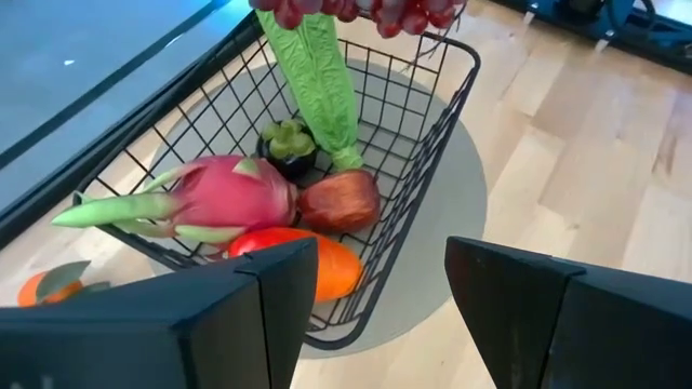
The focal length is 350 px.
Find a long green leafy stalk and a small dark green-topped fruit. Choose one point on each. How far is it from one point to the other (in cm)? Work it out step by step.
Long green leafy stalk: pixel (304, 47), depth ≈ 30.8 cm
Small dark green-topped fruit: pixel (287, 147), depth ≈ 31.4 cm
Gap in the image plane ≈ 8.9 cm
Depth gap = 31.4 − 30.8 = 0.6 cm
Distance = √(gap in the image plane² + depth gap²) = √(8.9² + 0.6²) = 8.9 cm
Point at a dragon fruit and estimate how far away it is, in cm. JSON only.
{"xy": [231, 198], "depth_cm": 25.2}
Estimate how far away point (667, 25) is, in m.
0.509
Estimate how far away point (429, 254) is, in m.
0.345
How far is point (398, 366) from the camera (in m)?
0.293
